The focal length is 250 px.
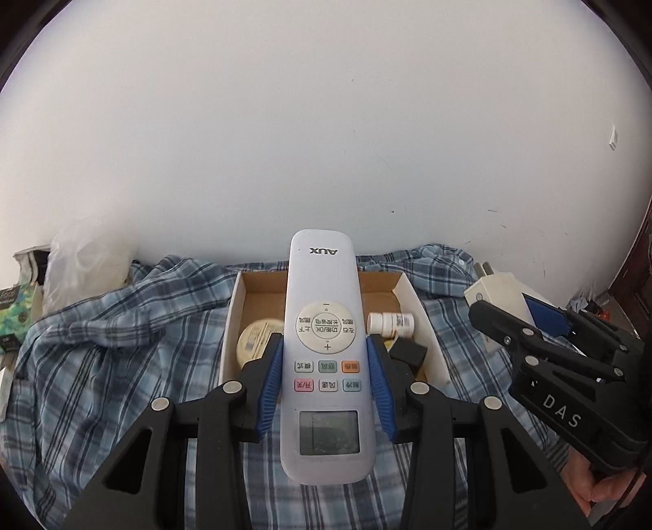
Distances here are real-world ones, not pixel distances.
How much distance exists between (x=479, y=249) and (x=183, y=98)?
0.64 m

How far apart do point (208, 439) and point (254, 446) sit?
0.20 m

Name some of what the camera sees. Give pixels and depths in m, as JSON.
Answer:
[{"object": "remote", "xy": [325, 351], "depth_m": 0.113}, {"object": "box", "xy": [422, 322], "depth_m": 0.302}]

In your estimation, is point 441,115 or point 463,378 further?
point 441,115

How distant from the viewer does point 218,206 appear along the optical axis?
33.7 cm

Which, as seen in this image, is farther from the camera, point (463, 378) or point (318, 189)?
point (318, 189)

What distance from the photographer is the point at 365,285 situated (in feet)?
1.20

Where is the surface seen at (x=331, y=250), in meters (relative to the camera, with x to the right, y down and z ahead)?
(0.004, -0.014, 0.150)

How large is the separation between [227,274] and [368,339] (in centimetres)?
28.4

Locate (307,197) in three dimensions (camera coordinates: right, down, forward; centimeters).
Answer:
(-2.7, -11.5, 35.9)

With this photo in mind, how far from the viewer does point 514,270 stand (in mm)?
607

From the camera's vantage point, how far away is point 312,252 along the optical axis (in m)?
0.15

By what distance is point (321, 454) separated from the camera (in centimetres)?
8.2

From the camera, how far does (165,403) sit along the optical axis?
62 mm

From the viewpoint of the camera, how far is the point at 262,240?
391 millimetres

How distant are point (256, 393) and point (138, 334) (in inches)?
10.54

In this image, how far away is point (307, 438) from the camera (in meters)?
0.09

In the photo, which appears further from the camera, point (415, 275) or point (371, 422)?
point (415, 275)
